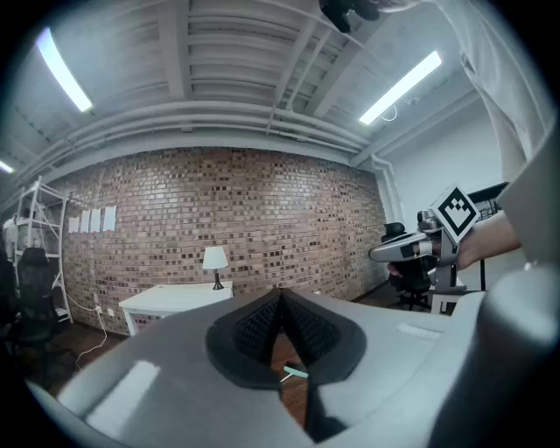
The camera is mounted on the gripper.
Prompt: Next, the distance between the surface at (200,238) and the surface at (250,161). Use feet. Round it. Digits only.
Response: 4

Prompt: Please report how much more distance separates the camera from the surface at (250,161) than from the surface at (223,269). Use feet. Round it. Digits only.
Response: 1

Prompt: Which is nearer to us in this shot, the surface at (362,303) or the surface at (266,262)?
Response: surface at (266,262)

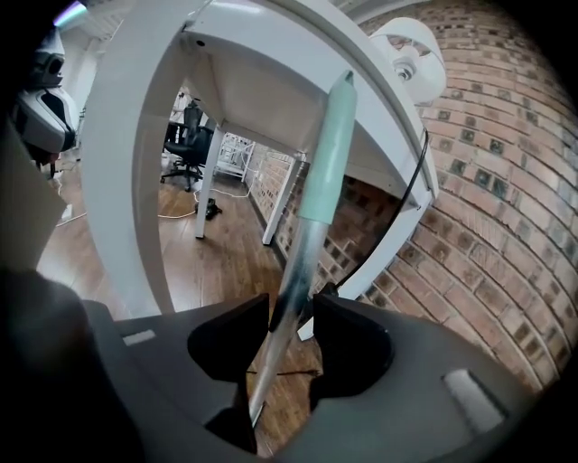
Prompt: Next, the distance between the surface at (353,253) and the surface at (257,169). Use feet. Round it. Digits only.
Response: 6

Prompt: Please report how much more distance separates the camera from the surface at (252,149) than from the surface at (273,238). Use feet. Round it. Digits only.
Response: 4

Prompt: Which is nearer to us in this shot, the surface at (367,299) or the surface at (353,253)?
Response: surface at (367,299)

